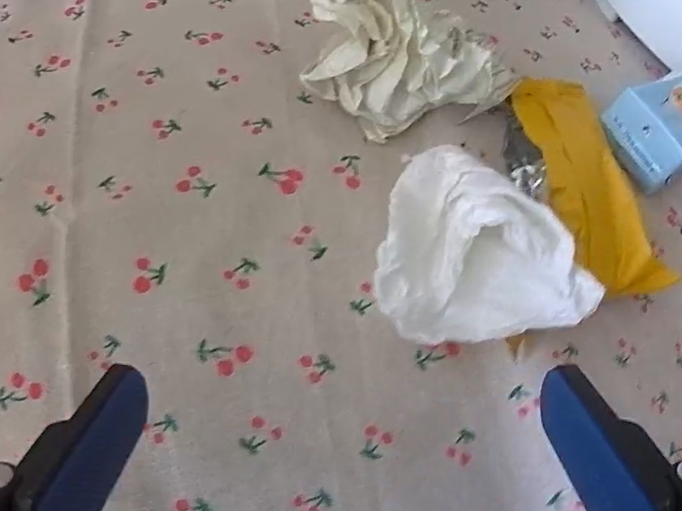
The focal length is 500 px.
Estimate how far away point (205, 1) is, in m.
0.234
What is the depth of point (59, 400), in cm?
14.3
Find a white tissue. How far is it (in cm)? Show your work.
Location: (474, 262)
Opposite edges: (388, 210), (552, 327)
Apparent span = √((552 - 388)² + (327 - 210)²) = 201 px
Actual span ≈ 6.9 cm
Depth = focal length · actual span / apparent span = 500 · 6.9 / 201 = 17.2 cm
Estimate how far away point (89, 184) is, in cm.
18.0
